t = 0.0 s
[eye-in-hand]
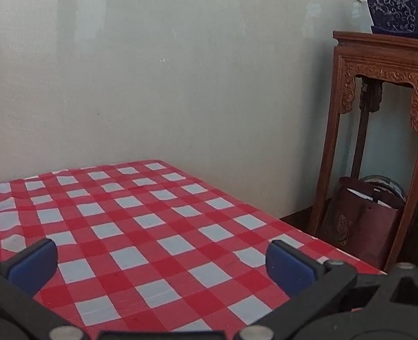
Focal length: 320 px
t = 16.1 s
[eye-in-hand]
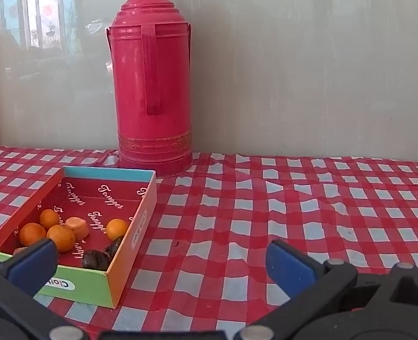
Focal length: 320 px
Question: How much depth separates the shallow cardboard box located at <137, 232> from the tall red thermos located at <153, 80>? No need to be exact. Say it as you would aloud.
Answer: Eleven centimetres

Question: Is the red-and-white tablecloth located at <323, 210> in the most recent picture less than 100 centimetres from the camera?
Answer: Yes

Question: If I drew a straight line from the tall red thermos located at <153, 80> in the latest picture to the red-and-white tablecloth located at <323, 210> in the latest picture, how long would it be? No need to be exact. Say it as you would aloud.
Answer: Thirty-four centimetres

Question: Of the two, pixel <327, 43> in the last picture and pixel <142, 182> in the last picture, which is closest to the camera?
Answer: Pixel <142, 182> in the last picture

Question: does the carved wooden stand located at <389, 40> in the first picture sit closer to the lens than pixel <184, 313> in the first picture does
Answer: No

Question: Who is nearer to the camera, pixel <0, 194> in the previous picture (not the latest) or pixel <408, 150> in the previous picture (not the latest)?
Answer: Pixel <0, 194> in the previous picture (not the latest)

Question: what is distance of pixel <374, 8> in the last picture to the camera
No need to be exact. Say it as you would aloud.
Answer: Fifty-seven centimetres

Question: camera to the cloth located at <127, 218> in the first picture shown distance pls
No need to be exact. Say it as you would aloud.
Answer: Thirty-nine centimetres

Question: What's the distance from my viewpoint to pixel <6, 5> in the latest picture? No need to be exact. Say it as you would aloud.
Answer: Sixty-two centimetres

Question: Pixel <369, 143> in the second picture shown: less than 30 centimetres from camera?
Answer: No

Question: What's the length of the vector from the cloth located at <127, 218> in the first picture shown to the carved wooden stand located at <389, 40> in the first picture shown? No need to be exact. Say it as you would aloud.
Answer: Seventy-three centimetres

